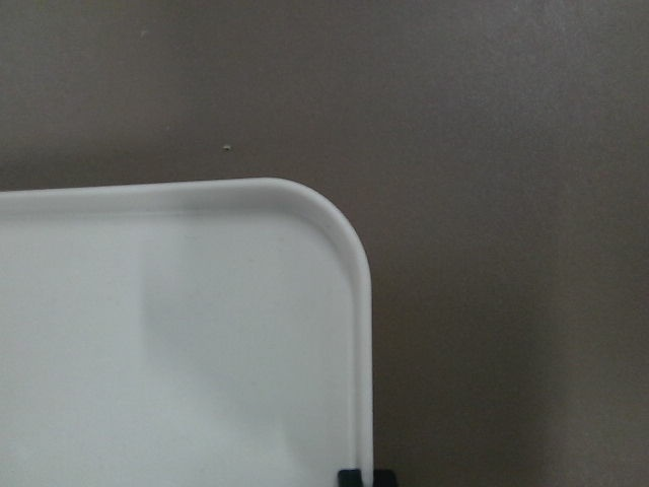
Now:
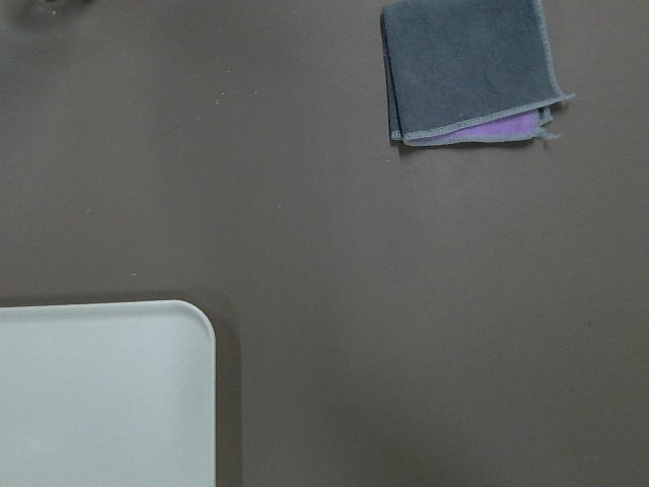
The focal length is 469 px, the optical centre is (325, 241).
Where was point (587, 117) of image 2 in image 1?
out of view
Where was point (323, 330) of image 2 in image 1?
[605, 262]
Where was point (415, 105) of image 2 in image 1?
out of view
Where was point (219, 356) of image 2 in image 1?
[386, 302]
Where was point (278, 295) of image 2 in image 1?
[507, 191]
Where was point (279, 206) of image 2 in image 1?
[513, 14]
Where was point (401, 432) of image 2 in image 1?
out of view
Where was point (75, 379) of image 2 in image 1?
[129, 327]
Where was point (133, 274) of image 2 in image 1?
[225, 147]
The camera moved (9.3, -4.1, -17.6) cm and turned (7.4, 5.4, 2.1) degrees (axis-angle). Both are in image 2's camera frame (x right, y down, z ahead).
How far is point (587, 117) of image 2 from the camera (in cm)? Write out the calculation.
In image 1: out of view, so can't triangulate
Depth by eye ≈ 36.4 cm
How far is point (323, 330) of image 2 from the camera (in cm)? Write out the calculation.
In image 1: (605, 262)
Lens distortion: small
Corrected for the turn = (605, 262) rotated by (-7.4, -5.4, -2.1) degrees = (553, 312)
Shift in x = 553 − 323 = 230 px
Pixels from centre = 553 − 325 = 228 px
Depth = (focal length × move right − pixels from centre × move ahead) / shift = (469 × 9.3 − 228 × (-17.6)) / 230 = (4361.7 − (-4012.8)) / 230 = 8374.5 / 230 = 36.4 cm
